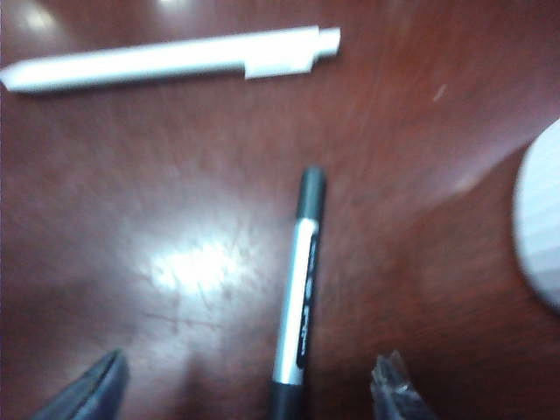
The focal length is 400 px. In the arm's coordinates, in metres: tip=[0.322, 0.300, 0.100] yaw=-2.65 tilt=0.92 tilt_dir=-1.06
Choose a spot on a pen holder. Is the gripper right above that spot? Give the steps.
Pen holder: at (542, 228)
Going straight down, the gripper lands at: (264, 363)
Gap right in the picture ≈ 0.092 m
Gap up in the picture ≈ 0.043 m
Picture right, in the arm's axes = (cos(yaw), sin(yaw)) = (cos(-2.65), sin(-2.65)) = (-0.882, -0.472)
Picture up, in the arm's axes = (-sin(yaw), cos(yaw)) = (0.472, -0.882)
Move = gap right × picture right + gap up × picture up = 0.092 × (-0.882, -0.472) + 0.043 × (0.472, -0.882) = (-0.061, -0.081) m
Goal = tip + move = (0.322, 0.300) + (-0.061, -0.081) = (0.261, 0.219) m
Distance to move = √((-0.061)² + (-0.081)²) = 0.101 m
Lined up (within 0.02 m)? 0.101 ≥ 0.02, so no
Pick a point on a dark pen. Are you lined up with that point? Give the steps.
Dark pen: at (297, 289)
Going straight down, the gripper lands at: (264, 363)
Gap right in the picture ≈ 0.012 m
Gap up in the picture ≈ 0.025 m
Picture right, in the arm's axes = (cos(yaw), sin(yaw)) = (cos(-2.65), sin(-2.65)) = (-0.882, -0.472)
Picture up, in the arm's axes = (-sin(yaw), cos(yaw)) = (0.472, -0.882)
Move = gap right × picture right + gap up × picture up = 0.012 × (-0.882, -0.472) + 0.025 × (0.472, -0.882) = (0.001, -0.028) m
Goal = tip + move = (0.322, 0.300) + (0.001, -0.028) = (0.323, 0.272) m
Distance to move = √(0.001² + (-0.028)²) = 0.028 m
Lined up (within 0.02 m)? 0.028 ≥ 0.02, so no
